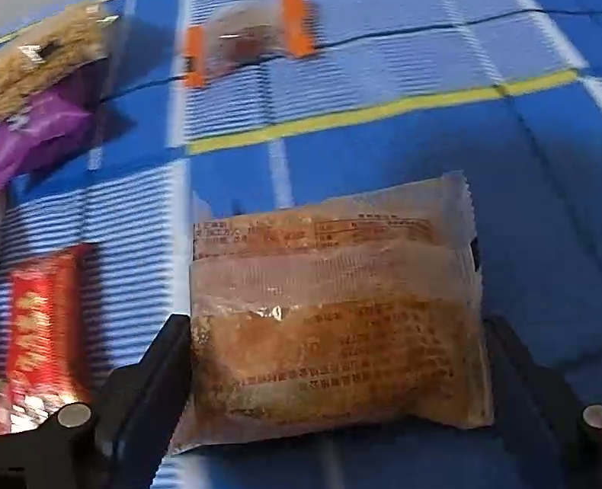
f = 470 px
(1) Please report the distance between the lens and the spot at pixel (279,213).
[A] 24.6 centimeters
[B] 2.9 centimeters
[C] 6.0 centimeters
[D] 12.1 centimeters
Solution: D
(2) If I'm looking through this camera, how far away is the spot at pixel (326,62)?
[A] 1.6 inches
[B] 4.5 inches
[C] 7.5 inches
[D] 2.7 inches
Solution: C
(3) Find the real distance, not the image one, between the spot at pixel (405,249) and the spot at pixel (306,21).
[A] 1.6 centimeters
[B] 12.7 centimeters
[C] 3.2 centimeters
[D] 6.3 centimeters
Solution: B
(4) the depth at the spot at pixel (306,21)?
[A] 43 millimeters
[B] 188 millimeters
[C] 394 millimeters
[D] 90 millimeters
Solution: B
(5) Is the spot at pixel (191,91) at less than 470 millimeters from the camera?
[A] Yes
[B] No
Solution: A
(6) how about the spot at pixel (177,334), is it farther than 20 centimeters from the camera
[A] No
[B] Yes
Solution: A
